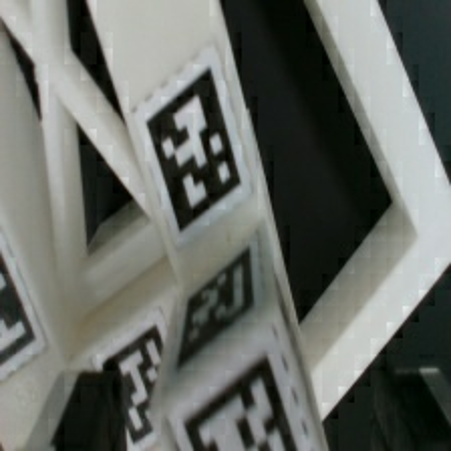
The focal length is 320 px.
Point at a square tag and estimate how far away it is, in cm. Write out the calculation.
Pixel: (188, 133)
Edges: (148, 159), (237, 134)
Size in the image = sqrt((237 - 148)^2 + (159 - 134)^2) = 92 px
Real size ≈ 2.5 cm
Depth = focal length * real size / size in the image = 320 * 2.5 / 92 = 8.7 cm
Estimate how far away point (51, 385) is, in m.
0.102
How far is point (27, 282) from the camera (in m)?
0.095
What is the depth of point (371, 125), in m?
0.160
